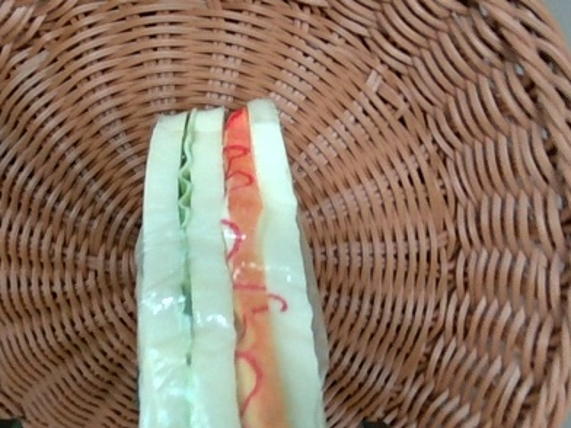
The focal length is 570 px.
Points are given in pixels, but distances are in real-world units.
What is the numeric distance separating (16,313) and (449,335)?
18.6 centimetres

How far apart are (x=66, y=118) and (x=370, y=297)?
0.482 ft

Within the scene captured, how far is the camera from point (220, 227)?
0.179 m

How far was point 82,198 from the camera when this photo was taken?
0.755 ft

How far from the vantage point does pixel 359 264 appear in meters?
0.240

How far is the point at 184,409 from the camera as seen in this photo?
0.147 meters

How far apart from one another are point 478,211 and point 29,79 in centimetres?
18.8

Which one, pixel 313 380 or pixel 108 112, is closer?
pixel 313 380

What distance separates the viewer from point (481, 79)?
0.206m

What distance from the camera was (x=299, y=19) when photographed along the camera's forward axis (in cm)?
22.6

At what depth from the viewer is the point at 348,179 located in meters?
0.234

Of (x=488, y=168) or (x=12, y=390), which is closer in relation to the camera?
(x=488, y=168)

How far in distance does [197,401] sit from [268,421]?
0.020 m

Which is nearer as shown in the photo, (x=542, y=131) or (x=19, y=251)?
(x=542, y=131)

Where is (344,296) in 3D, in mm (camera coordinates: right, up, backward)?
(25, -35, -241)

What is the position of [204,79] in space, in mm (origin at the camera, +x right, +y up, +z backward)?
(-33, 53, -227)

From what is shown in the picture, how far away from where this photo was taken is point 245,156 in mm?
198

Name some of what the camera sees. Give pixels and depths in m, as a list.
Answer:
- sandwich (226,358): 0.153 m
